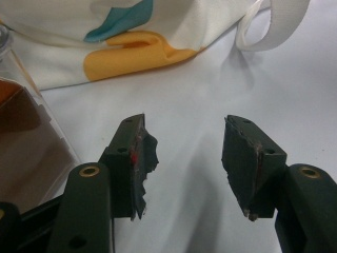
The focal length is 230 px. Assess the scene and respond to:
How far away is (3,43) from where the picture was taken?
0.063 metres

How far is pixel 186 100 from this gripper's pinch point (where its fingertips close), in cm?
5.0

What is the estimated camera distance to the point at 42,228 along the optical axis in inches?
2.36

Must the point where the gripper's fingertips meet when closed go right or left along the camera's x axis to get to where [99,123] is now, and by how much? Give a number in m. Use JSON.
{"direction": "left", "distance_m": 0.052}

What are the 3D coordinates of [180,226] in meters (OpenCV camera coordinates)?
(0.006, 0.047, 0.109)

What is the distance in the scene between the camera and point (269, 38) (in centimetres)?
13.5

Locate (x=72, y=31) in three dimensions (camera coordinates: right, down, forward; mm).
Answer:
(-64, -64, 151)

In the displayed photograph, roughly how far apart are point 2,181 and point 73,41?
10.9cm

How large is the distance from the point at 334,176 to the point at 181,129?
0.087 metres

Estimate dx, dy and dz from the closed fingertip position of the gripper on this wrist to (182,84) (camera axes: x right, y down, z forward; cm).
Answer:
(0.2, -3.2, 5.5)

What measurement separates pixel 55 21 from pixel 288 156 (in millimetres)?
167

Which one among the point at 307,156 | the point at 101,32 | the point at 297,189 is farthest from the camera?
the point at 101,32

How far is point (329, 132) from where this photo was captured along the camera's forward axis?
5.57 inches

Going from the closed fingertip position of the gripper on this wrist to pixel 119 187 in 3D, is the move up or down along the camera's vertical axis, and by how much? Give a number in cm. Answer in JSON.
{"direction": "down", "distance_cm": 1.8}

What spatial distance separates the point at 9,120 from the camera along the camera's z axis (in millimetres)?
78

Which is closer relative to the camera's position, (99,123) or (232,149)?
(232,149)

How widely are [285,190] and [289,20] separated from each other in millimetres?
106

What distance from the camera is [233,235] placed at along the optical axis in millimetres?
106

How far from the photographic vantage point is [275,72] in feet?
0.574

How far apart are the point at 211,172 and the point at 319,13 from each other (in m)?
0.215

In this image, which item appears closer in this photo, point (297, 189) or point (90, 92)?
point (297, 189)

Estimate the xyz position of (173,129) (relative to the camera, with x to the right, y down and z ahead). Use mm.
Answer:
(3, 2, 143)

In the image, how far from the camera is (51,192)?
107mm

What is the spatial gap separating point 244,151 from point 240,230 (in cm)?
4.9

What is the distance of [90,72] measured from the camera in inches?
6.29

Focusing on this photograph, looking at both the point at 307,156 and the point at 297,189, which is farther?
the point at 307,156

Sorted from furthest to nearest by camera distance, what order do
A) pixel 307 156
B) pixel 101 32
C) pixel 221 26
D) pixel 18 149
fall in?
1. pixel 221 26
2. pixel 101 32
3. pixel 307 156
4. pixel 18 149
